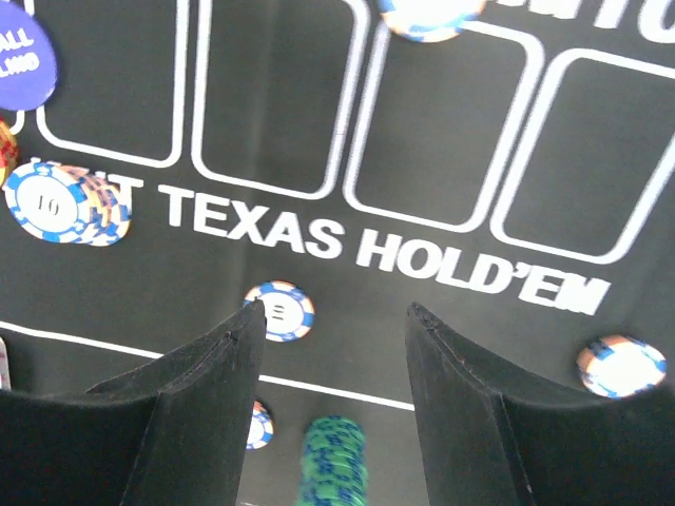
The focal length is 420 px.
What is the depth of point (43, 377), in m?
0.279
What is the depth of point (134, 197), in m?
0.219
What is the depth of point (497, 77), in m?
0.186
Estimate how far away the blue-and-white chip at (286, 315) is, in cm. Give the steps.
Actual span: about 4.1 cm
Edge pixels: (265, 283), (301, 338)
Span in the image = sqrt((301 - 265)^2 + (338 - 283)^2) = 66 px
Distance from the camera = focal length * actual span / span in the image = 420 * 4.1 / 66 = 26.1 cm
